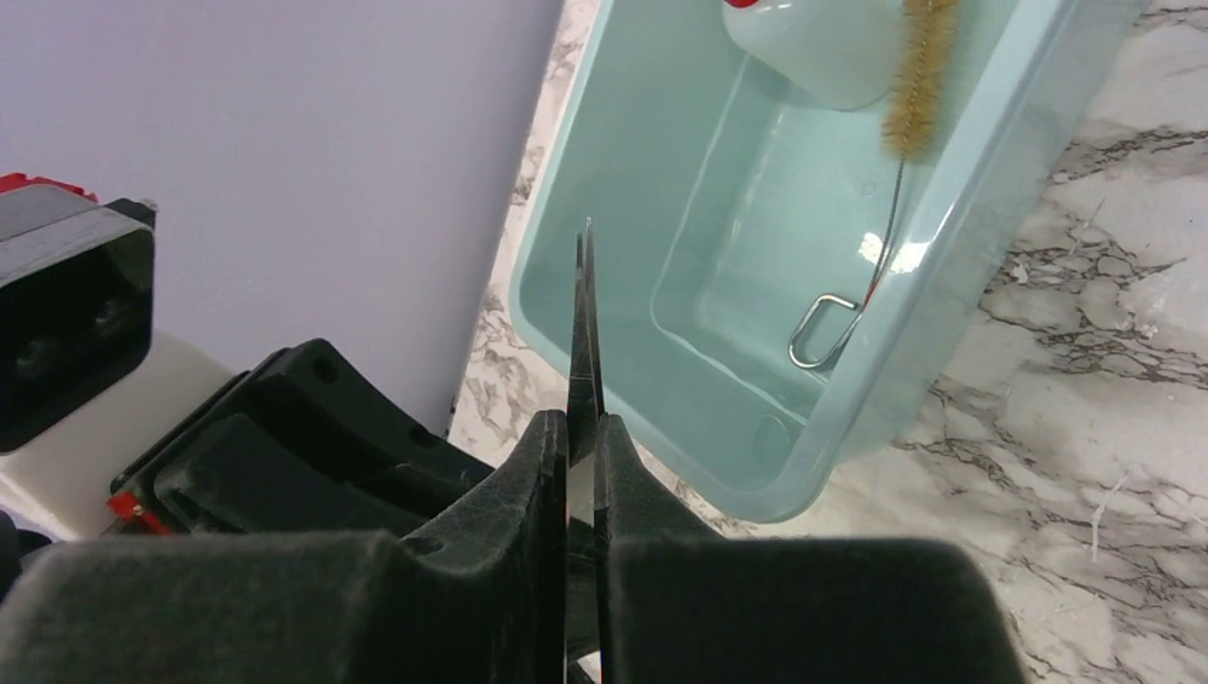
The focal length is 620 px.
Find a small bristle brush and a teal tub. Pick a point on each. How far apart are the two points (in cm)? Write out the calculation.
Small bristle brush: at (908, 127), depth ~ 32.2 cm
Teal tub: at (727, 178), depth ~ 40.3 cm
Difference across the image ~ 8.0 cm
Depth difference = 40.3 - 32.2 = 8.1 cm
Straight-line distance = sqrt(difference across the image**2 + depth difference**2) = sqrt(8.0**2 + 8.1**2) = 11.4 cm
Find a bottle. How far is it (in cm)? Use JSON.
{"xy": [828, 42], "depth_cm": 30.2}
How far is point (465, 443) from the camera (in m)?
0.671
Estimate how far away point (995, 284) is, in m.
0.306
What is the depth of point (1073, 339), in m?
0.281
